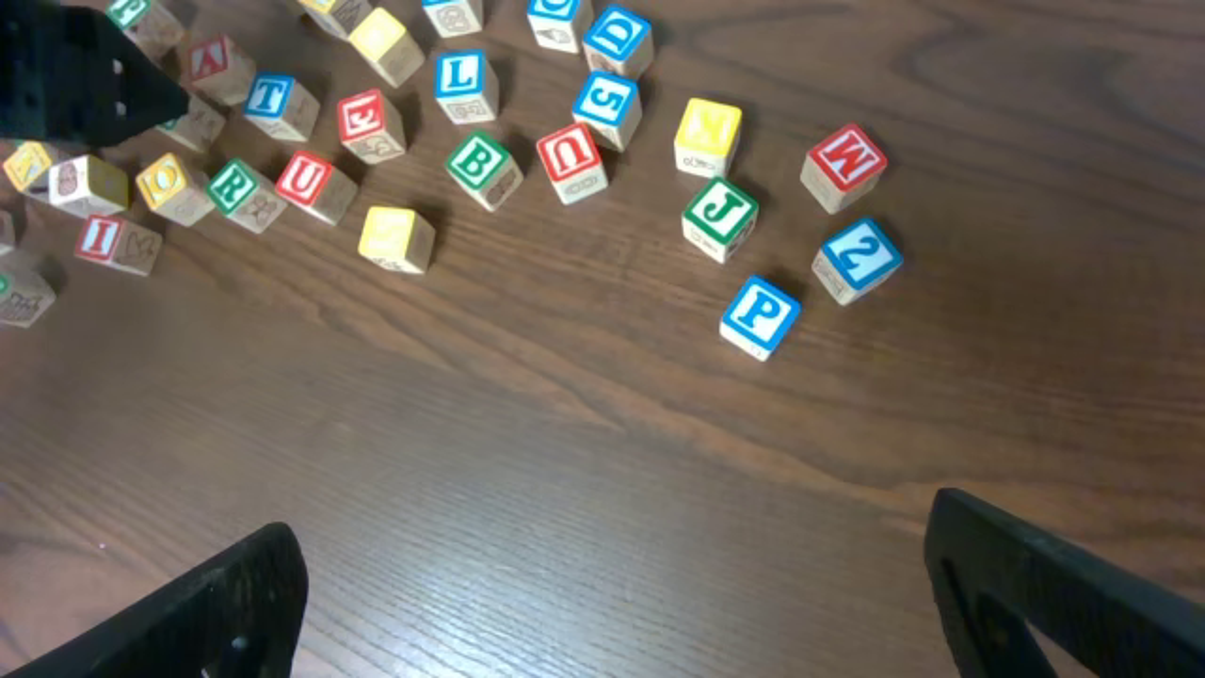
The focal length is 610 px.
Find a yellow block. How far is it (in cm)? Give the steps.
Position in the image: (708, 130)
Edge pixels: (683, 121), (737, 134)
Span in pixels = sqrt((737 - 683)^2 + (134 - 121)^2) = 56 px
Real span ≈ 3.1 cm
Depth = focal length * real span / span in pixels = 610 * 3.1 / 56 = 33.8 cm
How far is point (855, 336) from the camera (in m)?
0.328
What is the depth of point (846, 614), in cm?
30.1
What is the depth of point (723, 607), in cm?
31.1
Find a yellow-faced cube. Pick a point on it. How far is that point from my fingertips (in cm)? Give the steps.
Where the fingertips would meet: at (595, 560), depth ≈ 9.5 cm
Yellow-faced cube: at (400, 234), depth ≈ 35.3 cm
Ahead = object depth - fingertip depth = 35.3 - 9.5 = 25.8 cm
Right of the fingertips ≈ -11.3 cm
Down from the fingertips ≈ -9.3 cm
Total distance = sqrt(ahead^2 + right^2 + down^2) = sqrt(25.8^2 + (-11.3)^2 + (-9.3)^2) = 29.7 cm
